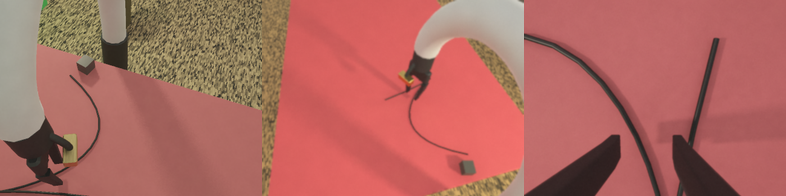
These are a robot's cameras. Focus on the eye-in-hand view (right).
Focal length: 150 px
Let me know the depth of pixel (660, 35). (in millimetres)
135 millimeters
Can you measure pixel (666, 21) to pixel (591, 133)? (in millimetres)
127 millimeters
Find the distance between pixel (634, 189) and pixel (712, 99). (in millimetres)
117 millimeters
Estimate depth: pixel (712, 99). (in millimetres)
139 millimeters
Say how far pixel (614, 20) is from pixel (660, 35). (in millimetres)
45 millimeters
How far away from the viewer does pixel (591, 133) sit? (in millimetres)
142 millimeters
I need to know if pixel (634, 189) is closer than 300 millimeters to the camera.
yes
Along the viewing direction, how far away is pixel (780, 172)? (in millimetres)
143 millimeters
